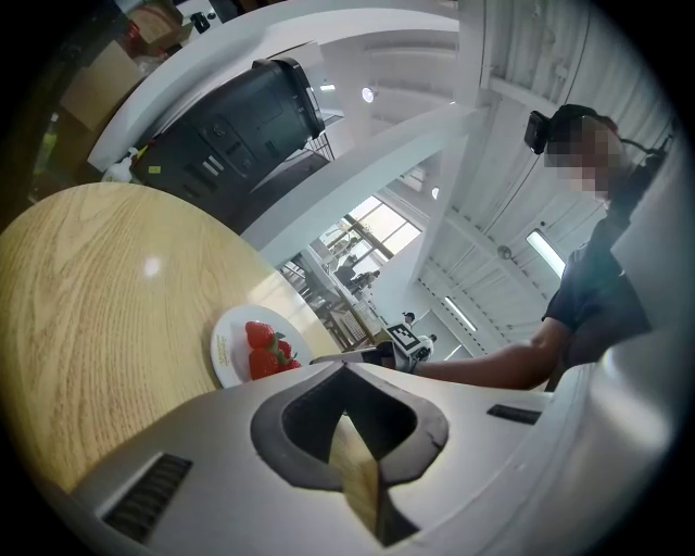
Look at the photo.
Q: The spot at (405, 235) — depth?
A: 4.47 metres
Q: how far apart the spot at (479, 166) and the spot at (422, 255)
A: 2.40 metres
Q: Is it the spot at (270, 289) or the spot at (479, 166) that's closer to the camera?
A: the spot at (270, 289)
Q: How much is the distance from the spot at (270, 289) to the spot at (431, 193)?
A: 5.48 metres
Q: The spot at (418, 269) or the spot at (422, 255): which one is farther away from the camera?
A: the spot at (418, 269)
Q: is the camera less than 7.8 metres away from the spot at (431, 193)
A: yes
